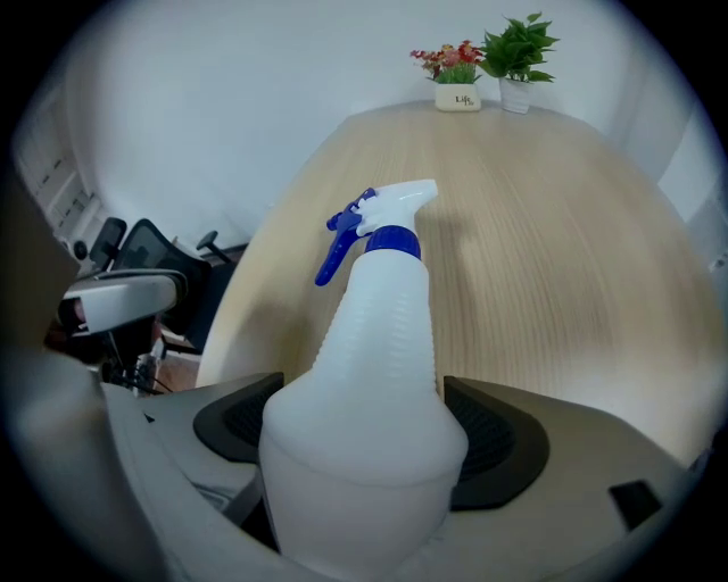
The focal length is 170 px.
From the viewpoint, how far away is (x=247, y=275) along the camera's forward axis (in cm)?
22.9

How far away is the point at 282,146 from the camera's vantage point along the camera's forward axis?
0.815m

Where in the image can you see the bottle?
(378, 329)

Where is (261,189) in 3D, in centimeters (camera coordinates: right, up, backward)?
(-77.9, 78.6, -109.9)

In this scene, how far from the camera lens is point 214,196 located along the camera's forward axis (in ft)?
3.991

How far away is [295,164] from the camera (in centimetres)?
88.7

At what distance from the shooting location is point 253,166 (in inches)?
37.62

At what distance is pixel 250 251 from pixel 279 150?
106.6 centimetres

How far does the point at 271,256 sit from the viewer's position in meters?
0.227

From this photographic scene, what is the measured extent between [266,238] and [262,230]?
0.037 metres

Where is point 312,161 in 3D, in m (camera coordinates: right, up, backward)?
(-0.127, 0.328, -0.367)

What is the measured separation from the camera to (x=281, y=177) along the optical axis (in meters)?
0.980

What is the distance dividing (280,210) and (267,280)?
0.527 ft

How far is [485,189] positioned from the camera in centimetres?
17.0
